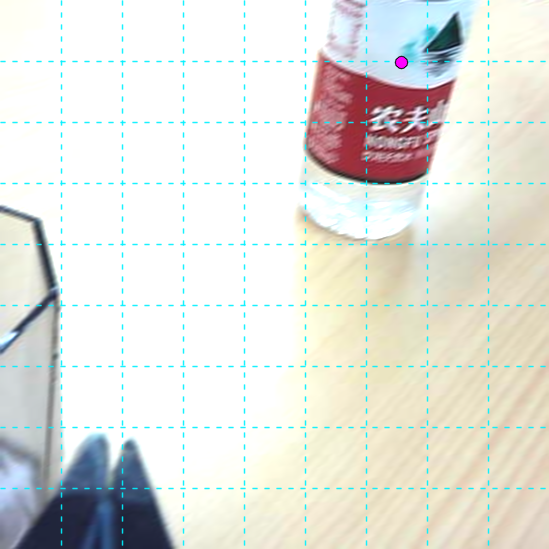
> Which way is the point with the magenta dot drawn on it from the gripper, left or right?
Right.
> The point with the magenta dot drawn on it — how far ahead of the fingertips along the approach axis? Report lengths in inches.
8.6 in ahead.
